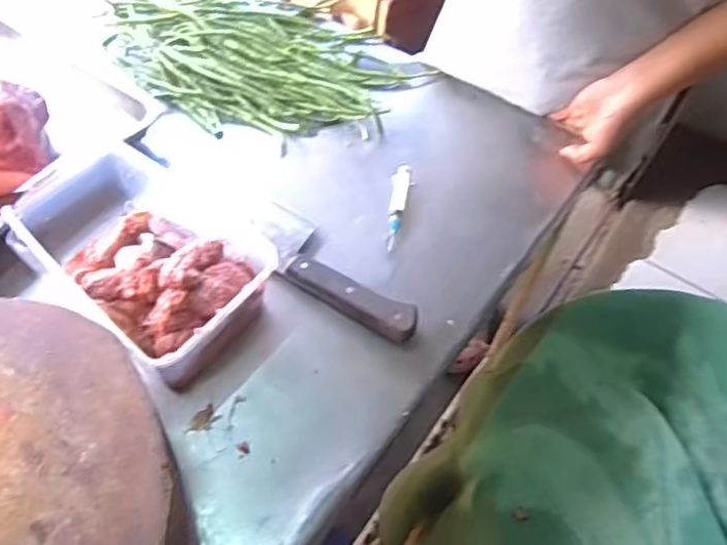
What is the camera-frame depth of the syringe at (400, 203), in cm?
70.6
